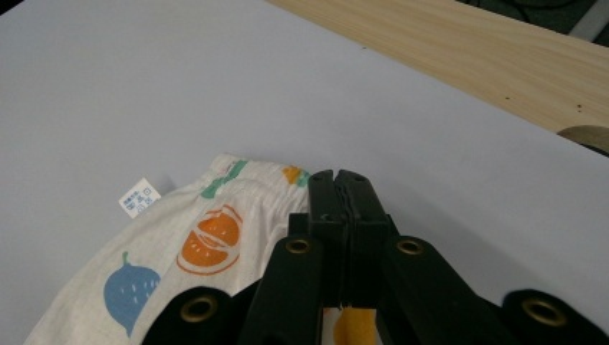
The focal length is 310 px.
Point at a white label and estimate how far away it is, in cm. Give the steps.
Position in the image: (138, 197)
Edge pixels: (126, 210), (151, 187)
Size in pixels = √((151 − 126)² + (210 − 187)²) = 34 px
Physical size ≈ 2.1 cm
Distance from the camera = focal length × physical size ÷ size in pixels = 310 × 2.1 ÷ 34 = 19.1 cm
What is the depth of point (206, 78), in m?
0.240
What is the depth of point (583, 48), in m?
0.212
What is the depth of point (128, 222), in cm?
18.6
